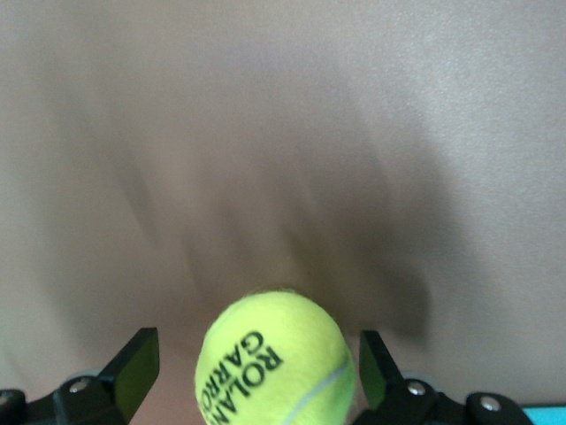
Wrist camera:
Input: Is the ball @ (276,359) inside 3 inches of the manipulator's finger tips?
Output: yes
